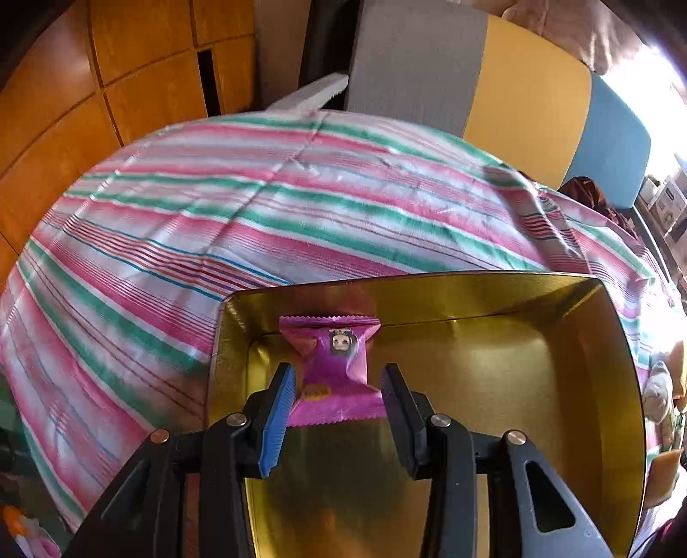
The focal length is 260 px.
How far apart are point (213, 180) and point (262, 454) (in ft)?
0.983

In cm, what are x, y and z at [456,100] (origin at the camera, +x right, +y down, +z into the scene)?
(35.8, -60.0, 56.8)

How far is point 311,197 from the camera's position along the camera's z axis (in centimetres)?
24.3

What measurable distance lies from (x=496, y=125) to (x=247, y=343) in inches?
34.85

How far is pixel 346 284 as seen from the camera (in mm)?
132

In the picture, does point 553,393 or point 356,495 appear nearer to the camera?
point 356,495

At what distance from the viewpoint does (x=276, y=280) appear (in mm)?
194

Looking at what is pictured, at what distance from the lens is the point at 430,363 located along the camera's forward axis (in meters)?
0.163

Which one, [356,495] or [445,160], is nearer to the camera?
[356,495]

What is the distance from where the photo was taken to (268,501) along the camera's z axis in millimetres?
118

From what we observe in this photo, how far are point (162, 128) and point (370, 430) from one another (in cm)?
95.2

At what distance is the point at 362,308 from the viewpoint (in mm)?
150

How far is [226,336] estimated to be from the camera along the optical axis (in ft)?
0.412

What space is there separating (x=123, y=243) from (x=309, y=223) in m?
0.214

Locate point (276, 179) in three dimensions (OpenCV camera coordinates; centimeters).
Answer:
(-6.7, -13.0, 26.0)

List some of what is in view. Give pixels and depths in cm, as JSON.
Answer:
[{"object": "open gold tin", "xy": [494, 378], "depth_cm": 15.8}, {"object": "pink snack packet", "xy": [335, 361], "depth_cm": 13.3}]

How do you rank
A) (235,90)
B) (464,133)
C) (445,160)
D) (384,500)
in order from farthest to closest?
(235,90) → (464,133) → (445,160) → (384,500)

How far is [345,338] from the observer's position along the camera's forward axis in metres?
0.139
